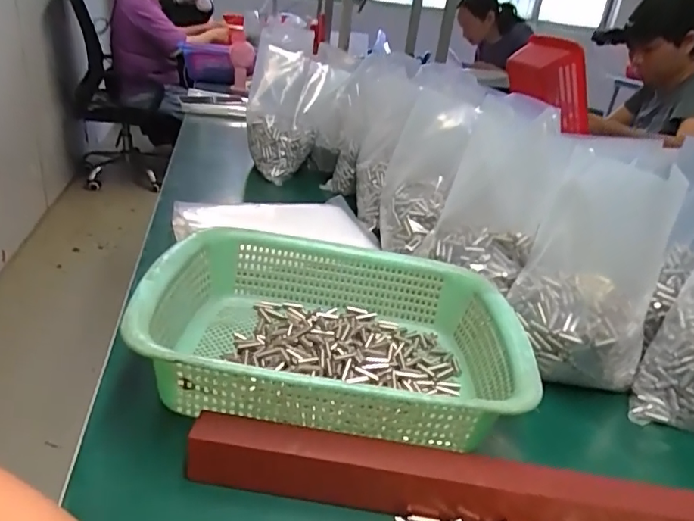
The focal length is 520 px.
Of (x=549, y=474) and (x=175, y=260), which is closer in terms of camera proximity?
(x=549, y=474)

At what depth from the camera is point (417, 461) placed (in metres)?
0.332

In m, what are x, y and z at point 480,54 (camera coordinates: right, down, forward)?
(0.576, -0.884, 2.216)

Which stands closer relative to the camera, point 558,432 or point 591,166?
point 591,166

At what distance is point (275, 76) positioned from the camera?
90.1 centimetres

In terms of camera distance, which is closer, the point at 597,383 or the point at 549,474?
the point at 549,474

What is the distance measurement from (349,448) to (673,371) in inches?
12.27

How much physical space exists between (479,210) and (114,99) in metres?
2.159

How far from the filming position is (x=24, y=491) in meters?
0.265

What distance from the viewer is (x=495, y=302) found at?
18.41 inches

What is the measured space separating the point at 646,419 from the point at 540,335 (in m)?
0.119

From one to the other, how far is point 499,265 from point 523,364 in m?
0.176

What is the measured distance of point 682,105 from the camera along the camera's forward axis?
1.234 metres

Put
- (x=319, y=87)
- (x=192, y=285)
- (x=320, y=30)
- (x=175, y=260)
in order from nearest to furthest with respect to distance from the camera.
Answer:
(x=175, y=260), (x=192, y=285), (x=319, y=87), (x=320, y=30)

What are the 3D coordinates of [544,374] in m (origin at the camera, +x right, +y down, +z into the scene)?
(0.183, 0.105, 0.476)

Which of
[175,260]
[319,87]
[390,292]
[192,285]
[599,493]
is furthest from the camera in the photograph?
[319,87]

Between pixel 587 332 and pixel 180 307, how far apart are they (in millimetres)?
349

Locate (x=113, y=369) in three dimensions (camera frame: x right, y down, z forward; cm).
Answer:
(-17.4, 8.1, 38.7)

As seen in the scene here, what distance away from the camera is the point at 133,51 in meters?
2.031

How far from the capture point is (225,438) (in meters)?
0.324

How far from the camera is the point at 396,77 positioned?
0.856 meters

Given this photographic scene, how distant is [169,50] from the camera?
1.913 m

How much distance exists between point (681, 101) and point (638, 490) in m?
1.218
